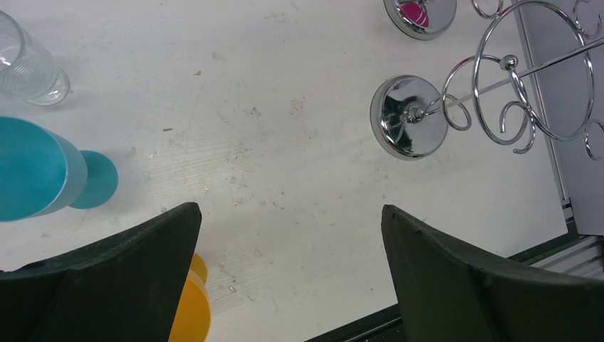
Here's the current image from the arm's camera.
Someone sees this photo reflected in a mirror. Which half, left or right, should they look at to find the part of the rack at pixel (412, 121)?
left
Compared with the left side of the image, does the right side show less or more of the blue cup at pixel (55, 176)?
less
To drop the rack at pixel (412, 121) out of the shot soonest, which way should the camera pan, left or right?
left
